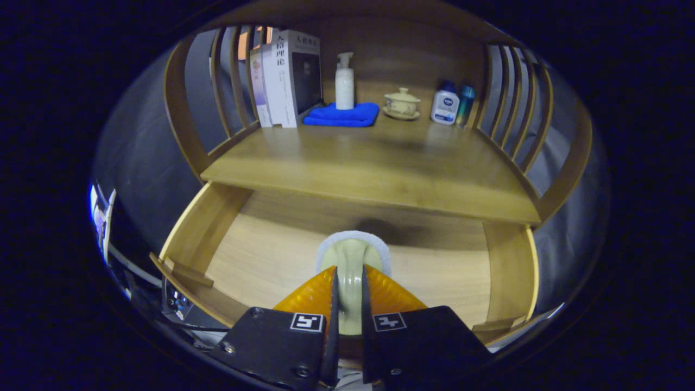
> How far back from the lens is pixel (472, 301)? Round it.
17 cm
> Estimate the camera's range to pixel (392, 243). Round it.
26 cm
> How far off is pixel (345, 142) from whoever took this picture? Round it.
26 cm
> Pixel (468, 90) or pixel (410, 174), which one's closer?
Pixel (410, 174)
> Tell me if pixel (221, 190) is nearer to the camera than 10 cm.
No
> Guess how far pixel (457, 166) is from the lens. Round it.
21 cm
